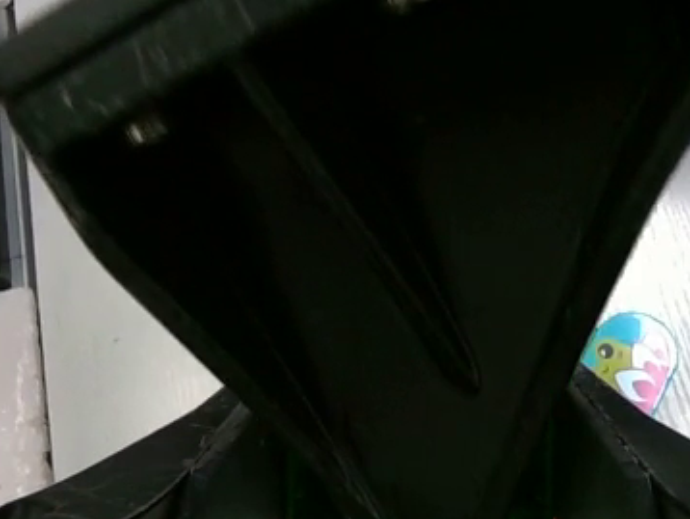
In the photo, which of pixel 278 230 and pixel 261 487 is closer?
pixel 278 230

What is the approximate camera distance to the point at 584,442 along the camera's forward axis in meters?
0.105

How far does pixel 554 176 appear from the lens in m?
0.076

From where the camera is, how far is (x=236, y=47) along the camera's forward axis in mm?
64

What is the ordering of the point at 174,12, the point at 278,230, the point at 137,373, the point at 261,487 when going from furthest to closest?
the point at 137,373 > the point at 261,487 > the point at 278,230 > the point at 174,12

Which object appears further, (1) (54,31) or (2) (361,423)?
(2) (361,423)

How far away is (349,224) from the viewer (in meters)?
0.082

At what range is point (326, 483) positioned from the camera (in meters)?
0.099

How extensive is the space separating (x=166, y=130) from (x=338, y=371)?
0.036 m

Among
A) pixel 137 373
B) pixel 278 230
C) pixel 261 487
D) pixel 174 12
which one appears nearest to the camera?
pixel 174 12

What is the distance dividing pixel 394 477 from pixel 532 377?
0.024 meters

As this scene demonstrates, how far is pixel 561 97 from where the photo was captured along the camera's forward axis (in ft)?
0.238

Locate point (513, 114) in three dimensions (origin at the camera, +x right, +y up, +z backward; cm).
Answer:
(1.7, 1.4, -7.5)

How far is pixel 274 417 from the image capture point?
0.304 ft

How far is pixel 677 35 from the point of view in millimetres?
65

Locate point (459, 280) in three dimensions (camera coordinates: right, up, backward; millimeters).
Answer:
(13, -2, -84)

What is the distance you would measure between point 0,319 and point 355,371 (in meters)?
0.392

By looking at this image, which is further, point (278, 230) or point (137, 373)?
point (137, 373)

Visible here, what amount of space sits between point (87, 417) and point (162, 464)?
0.339 meters

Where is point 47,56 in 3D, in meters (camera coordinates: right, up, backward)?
(-0.025, 0.017, -0.066)

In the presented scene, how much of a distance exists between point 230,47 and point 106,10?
1.1cm

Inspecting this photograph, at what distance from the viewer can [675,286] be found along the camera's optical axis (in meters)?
0.364
